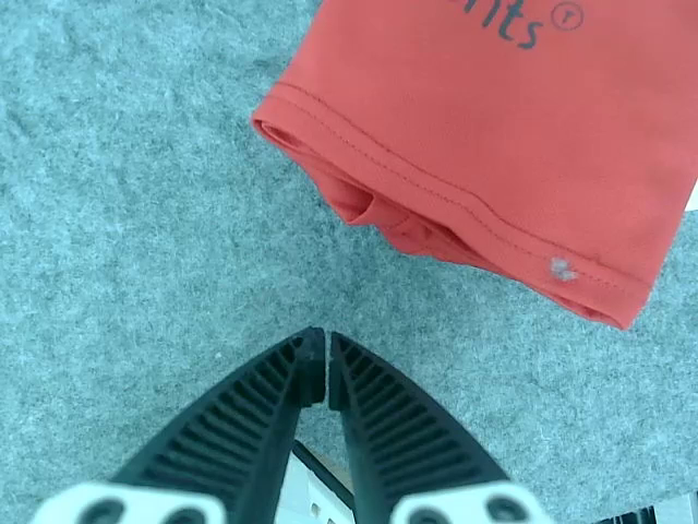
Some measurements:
(1) distance from camera to the spot at (x=358, y=242), in cm? Use a full sentence.
Solution: Seen from the camera, the spot at (x=358, y=242) lies at a depth of 24.3 centimeters.
(2) Quick one: the spot at (x=450, y=401) or the spot at (x=438, y=223), which is farther out from the camera? Use a full sentence.
Solution: Between the spot at (x=438, y=223) and the spot at (x=450, y=401), the one lying at greater depth is the spot at (x=450, y=401).
(3) For the spot at (x=254, y=371) and the spot at (x=117, y=16), whose distance to the camera is larger? Use a full sentence.
Solution: Seen from the camera, of the spot at (x=254, y=371) and the spot at (x=117, y=16) the further one is the spot at (x=117, y=16).
(4) Estimate how far the spot at (x=254, y=371) lies from the spot at (x=529, y=485) in the physical scene. [cm] Use a full sentence.
Solution: The straight-line distance between the spot at (x=529, y=485) and the spot at (x=254, y=371) is 21.3 centimeters.
(5) From the spot at (x=117, y=16), how far is the spot at (x=358, y=242), in cm? Use a full sentence.
Solution: The real-world distance between the spot at (x=117, y=16) and the spot at (x=358, y=242) is approximately 15.0 centimeters.
(6) How far away does the spot at (x=529, y=485) sit from the point where this was shot, in cm? Use a full sentence.
Solution: Looking through the camera, the spot at (x=529, y=485) is about 26.4 centimeters away.
(7) Range to the spot at (x=435, y=352), in cm? Use a full sentence.
Solution: In camera coordinates, the spot at (x=435, y=352) has a depth of 25.3 centimeters.
